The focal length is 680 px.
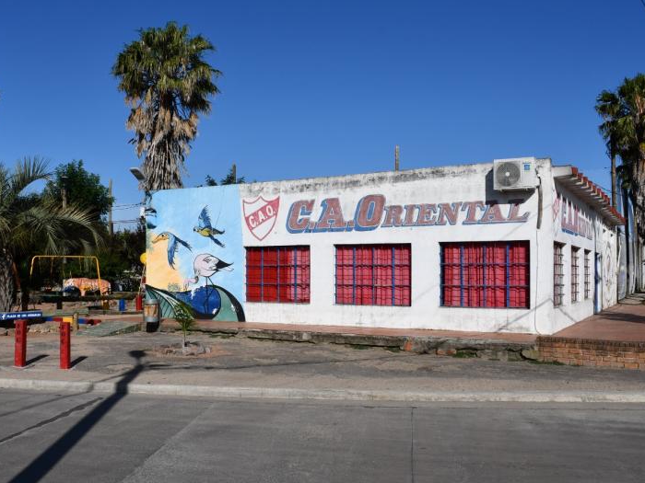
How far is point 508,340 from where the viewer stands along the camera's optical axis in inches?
570

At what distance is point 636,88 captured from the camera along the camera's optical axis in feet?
96.3

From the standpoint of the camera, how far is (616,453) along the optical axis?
7.12 m

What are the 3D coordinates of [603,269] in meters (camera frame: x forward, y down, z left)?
(25.82, 1.04, -10.46)

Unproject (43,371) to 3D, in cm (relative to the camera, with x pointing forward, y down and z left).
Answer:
(1202, 235, 504)

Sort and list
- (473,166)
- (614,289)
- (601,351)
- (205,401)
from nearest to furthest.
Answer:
(205,401) < (601,351) < (473,166) < (614,289)

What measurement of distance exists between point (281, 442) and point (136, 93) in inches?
870

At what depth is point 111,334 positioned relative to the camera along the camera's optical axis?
18214mm

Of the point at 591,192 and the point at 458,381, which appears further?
the point at 591,192

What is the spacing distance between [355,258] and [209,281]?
472 centimetres

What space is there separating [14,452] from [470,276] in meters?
12.1

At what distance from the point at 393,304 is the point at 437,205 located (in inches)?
110

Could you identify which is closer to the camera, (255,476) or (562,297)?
(255,476)

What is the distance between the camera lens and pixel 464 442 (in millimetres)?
7543

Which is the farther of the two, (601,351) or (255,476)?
(601,351)

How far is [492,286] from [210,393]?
8473 mm

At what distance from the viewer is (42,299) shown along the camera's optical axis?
27236 millimetres

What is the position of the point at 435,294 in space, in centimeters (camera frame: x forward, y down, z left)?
(1703, 133, -281)

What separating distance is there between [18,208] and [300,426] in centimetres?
1382

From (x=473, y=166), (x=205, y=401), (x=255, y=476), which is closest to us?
(x=255, y=476)

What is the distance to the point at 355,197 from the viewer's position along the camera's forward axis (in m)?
18.1

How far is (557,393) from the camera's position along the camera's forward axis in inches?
404

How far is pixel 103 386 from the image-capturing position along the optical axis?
35.3 ft
